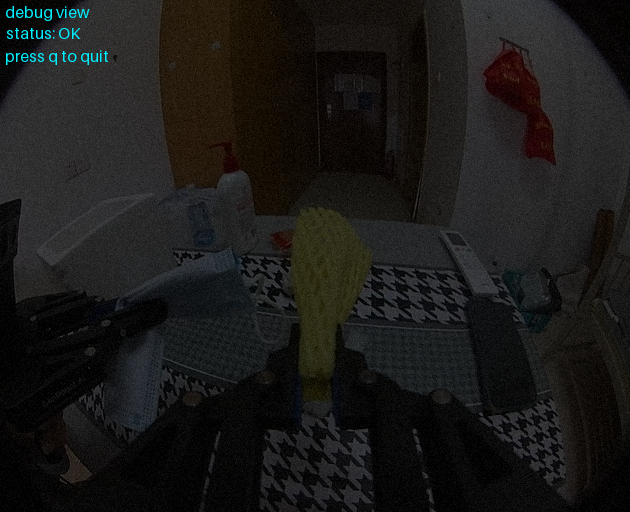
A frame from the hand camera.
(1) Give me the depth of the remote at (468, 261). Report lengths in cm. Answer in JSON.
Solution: {"estimate_cm": 34.8}
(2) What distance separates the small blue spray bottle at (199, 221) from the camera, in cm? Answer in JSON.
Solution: {"estimate_cm": 43.2}
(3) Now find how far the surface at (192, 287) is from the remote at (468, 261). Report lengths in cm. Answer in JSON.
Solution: {"estimate_cm": 39.6}
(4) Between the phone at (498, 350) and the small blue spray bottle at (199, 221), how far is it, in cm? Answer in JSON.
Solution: {"estimate_cm": 53.3}
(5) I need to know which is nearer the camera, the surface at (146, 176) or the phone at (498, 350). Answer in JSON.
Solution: {"estimate": "phone at (498, 350)"}
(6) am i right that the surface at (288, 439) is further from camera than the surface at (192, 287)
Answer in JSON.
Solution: {"estimate": true}
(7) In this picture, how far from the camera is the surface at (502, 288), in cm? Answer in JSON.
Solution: {"estimate_cm": 31.3}
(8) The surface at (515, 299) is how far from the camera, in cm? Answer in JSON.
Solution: {"estimate_cm": 110.6}
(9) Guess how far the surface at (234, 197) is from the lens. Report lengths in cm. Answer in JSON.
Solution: {"estimate_cm": 35.8}
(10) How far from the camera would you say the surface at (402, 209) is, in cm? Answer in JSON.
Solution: {"estimate_cm": 244.5}
